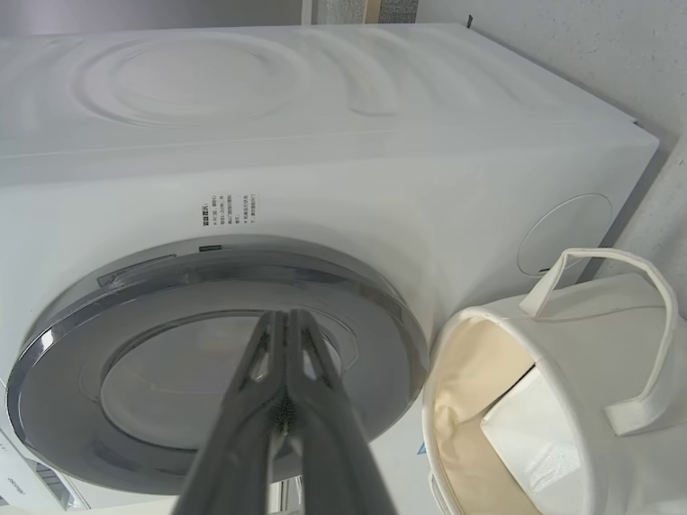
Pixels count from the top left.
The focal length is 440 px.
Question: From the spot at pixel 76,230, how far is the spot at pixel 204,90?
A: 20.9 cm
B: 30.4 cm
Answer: A

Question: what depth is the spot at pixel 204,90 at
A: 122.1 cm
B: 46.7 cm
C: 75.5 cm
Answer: B

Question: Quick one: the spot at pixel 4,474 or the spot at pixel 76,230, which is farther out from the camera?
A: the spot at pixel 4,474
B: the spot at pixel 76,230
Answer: A

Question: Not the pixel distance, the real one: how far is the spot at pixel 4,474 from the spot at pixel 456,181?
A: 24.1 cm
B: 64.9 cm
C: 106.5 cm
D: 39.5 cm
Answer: B

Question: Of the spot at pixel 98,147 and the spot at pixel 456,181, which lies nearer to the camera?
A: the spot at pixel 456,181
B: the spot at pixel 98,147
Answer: B

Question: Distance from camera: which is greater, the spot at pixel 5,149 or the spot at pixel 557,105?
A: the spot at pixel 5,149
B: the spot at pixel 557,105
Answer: B

